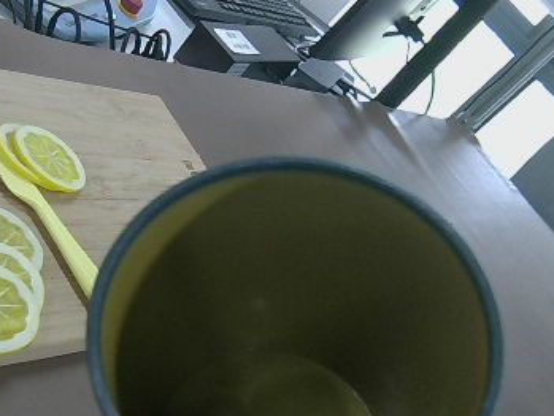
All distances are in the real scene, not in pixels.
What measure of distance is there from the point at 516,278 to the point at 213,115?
56.7 cm

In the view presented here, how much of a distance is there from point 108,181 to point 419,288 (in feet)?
1.39

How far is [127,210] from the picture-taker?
1.768ft

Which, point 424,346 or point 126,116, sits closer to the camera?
point 424,346

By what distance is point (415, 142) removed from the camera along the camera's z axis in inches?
48.46

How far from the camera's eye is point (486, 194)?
1.31m

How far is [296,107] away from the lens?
0.97 m

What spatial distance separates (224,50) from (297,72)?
8.62 inches

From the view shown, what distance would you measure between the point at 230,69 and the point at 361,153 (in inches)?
8.63

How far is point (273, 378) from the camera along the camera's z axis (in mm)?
197

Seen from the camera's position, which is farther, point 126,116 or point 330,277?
point 126,116

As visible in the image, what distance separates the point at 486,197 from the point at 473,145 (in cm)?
22.5

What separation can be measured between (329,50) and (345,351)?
36.66 inches

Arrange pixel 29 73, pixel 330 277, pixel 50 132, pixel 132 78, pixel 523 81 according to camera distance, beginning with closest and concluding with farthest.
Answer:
pixel 330 277 → pixel 50 132 → pixel 29 73 → pixel 132 78 → pixel 523 81

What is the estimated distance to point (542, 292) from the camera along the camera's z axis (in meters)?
1.15

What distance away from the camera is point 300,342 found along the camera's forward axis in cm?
19.3

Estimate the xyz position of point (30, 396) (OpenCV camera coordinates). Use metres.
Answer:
(-0.134, 0.102, 0.388)

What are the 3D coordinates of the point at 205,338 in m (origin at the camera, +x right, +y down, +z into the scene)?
(-0.018, 0.033, 0.186)

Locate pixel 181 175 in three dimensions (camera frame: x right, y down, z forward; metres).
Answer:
(-0.081, -0.028, 0.628)

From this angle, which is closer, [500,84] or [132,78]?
[132,78]

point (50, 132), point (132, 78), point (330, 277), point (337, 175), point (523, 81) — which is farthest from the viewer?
point (523, 81)

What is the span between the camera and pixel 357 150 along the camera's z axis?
3.352 ft

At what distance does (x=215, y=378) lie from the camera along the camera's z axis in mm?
196
